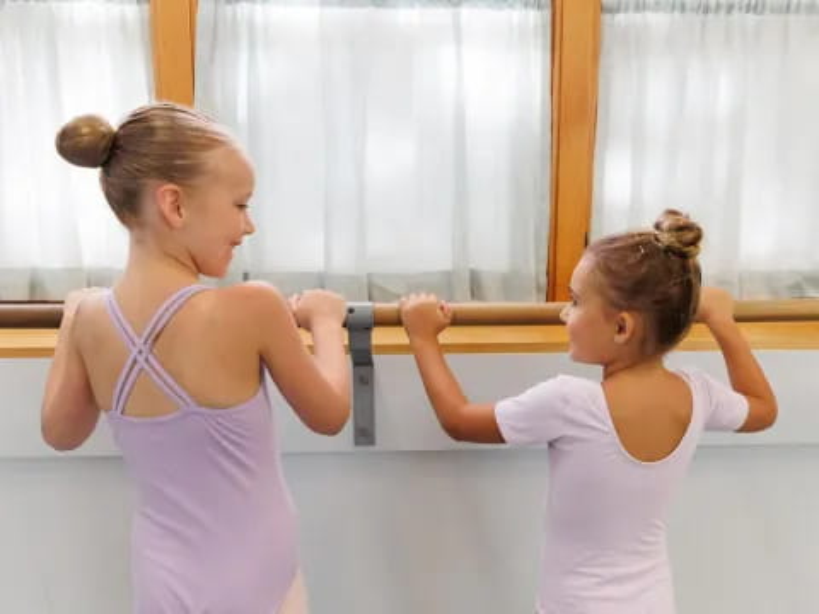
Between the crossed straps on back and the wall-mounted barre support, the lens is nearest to the crossed straps on back.
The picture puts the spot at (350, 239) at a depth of 5.9 feet.
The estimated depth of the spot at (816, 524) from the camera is 5.6 feet.
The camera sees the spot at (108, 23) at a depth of 5.7 feet.
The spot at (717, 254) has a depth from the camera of 6.0 feet.
